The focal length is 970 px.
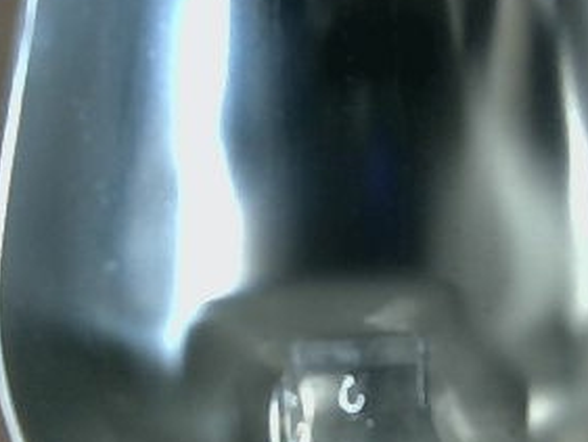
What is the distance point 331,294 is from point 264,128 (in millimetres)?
28

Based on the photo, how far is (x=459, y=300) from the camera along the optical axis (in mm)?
150

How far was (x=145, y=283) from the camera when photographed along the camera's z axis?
147 mm

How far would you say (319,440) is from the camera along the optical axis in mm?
137

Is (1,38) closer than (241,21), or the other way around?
(241,21)

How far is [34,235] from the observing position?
14.2 cm

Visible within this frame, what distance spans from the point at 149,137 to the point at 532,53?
62mm

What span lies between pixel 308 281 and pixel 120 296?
2.9cm

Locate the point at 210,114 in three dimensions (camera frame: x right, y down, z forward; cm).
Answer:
(-1.3, -1.7, 15.3)

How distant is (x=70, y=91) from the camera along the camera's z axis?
146 mm

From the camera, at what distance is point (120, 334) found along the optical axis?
14.3cm

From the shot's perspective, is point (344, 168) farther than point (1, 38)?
No

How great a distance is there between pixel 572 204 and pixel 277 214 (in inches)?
1.82

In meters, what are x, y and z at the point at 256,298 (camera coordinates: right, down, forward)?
(-0.006, 0.012, 0.149)

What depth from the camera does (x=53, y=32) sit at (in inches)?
5.71

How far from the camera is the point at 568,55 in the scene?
15.5 centimetres

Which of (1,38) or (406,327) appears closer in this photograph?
(406,327)

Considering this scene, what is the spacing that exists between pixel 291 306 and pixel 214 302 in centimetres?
1.2

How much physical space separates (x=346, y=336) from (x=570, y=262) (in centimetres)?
3.7

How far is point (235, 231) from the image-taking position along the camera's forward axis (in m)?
0.151

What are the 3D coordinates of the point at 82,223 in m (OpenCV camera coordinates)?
(-0.032, 0.000, 0.145)
